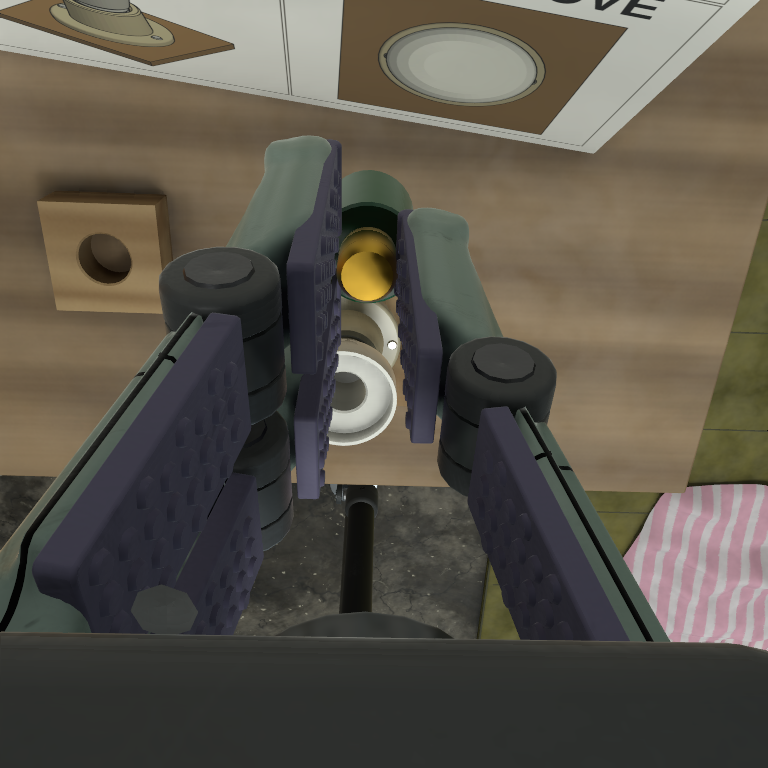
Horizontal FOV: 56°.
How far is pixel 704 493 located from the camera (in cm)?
142.1

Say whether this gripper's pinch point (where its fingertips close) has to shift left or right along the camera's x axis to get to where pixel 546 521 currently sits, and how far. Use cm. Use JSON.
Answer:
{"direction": "right", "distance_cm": 2.0}

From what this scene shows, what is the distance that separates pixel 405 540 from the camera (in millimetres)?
1529

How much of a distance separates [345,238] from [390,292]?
0.016 meters

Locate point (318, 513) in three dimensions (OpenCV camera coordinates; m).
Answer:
(-0.135, 0.266, 1.494)

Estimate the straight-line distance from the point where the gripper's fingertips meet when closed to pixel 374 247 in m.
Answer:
0.012

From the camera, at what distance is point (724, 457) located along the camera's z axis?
1404mm

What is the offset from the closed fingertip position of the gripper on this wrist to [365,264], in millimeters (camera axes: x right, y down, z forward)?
(-1, -6, 7)

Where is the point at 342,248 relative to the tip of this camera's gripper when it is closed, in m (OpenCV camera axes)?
(-0.005, -0.011, 0.013)

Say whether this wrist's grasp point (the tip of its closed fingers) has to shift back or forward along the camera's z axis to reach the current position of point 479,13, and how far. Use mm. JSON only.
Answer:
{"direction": "forward", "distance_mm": 136}

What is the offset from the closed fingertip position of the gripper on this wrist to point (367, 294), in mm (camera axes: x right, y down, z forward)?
(0, -1, 10)

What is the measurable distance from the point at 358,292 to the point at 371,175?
40mm

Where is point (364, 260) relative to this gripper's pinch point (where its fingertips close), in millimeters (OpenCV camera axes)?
(-1, -7, 7)

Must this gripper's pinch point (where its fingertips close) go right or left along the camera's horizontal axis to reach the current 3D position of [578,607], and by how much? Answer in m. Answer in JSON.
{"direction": "right", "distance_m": 0.022}

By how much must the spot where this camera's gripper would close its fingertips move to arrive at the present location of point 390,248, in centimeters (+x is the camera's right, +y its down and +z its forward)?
(0.4, -1.0, 1.1)

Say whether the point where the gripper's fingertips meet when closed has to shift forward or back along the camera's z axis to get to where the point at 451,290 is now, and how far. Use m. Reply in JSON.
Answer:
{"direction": "back", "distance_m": 0.017}

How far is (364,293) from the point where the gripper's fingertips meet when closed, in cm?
1.0

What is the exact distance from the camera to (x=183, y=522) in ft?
0.246

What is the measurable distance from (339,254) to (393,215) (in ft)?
0.046

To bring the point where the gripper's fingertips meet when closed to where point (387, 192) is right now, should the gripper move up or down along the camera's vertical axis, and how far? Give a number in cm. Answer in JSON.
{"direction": "up", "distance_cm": 2.5}
